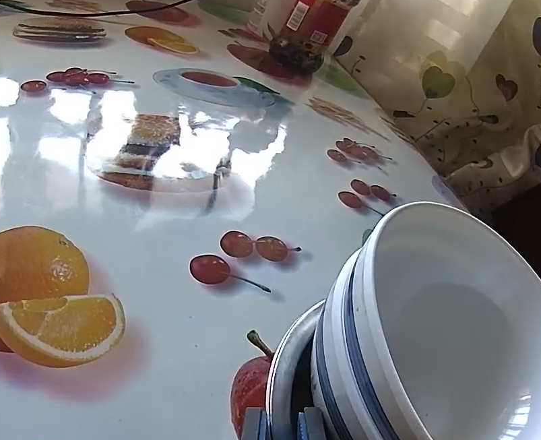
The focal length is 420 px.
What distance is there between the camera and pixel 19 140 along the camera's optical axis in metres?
0.211

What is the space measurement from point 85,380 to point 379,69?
0.597m

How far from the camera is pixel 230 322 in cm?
18.3

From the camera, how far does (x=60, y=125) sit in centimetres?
23.4

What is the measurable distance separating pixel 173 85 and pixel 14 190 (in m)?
0.174

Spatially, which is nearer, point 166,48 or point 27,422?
point 27,422

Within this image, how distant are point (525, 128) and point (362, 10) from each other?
33.0 centimetres

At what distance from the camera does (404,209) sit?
13.3cm

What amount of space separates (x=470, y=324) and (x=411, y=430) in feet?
0.284

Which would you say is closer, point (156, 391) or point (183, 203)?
point (156, 391)

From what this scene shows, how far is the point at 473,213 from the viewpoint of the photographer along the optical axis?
2.031 feet

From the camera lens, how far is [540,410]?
0.405 ft

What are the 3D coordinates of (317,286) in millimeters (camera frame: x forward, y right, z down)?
(223, 26, 36)

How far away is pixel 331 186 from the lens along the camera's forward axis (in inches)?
11.95

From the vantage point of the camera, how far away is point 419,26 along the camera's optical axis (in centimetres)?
54.8

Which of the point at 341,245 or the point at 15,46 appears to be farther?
the point at 15,46

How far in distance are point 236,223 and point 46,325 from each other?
11.9 cm

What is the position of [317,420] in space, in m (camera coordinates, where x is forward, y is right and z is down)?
(0.098, 0.012, 0.052)

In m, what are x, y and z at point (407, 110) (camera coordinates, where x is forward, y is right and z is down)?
(0.607, 0.208, -0.178)

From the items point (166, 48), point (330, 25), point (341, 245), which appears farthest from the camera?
point (330, 25)

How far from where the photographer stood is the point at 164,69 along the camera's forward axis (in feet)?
1.121

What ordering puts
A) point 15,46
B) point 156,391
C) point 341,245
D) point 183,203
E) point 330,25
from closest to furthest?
1. point 156,391
2. point 183,203
3. point 341,245
4. point 15,46
5. point 330,25

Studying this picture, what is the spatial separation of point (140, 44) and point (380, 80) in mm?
376
